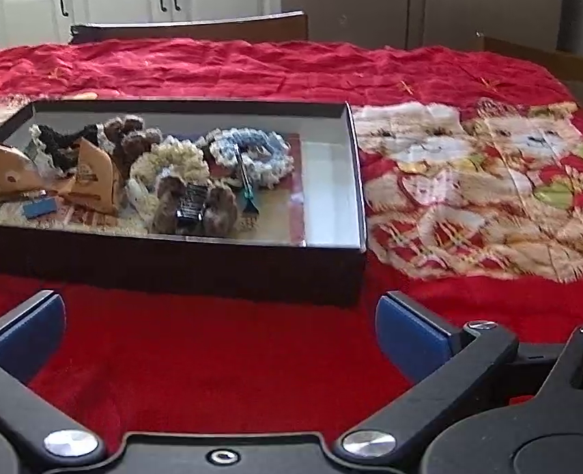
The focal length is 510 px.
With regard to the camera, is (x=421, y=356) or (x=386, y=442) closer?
(x=386, y=442)

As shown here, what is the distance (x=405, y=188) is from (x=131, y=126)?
227mm

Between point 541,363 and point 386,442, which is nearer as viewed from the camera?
point 386,442

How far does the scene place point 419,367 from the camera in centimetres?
11.3

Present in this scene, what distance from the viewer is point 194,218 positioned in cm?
30.9

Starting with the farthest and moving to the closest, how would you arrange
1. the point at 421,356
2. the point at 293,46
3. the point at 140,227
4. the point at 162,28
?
the point at 162,28 > the point at 293,46 > the point at 140,227 > the point at 421,356

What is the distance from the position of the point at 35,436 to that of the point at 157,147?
337 mm

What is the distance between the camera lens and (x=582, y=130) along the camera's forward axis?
0.476 metres

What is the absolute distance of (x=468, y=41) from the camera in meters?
1.423

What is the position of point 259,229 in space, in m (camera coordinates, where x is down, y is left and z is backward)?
(-0.005, 0.022, -0.347)

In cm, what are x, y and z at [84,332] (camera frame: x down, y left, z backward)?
(5.7, 11.5, -27.0)

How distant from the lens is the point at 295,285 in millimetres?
289

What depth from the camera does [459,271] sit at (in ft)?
1.047

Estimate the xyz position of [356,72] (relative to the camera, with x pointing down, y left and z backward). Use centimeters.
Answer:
(-21.0, -8.7, -62.9)

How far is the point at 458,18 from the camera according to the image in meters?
1.390

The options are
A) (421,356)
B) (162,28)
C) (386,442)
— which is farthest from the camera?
(162,28)

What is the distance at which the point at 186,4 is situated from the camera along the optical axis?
70.00 inches

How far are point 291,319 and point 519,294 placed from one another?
0.146m

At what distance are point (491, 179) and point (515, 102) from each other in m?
0.199

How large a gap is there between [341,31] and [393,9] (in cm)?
17.7

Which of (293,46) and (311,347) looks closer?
(311,347)

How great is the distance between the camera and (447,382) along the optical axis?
7.7 cm

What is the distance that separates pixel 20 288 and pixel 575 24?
5.481 ft
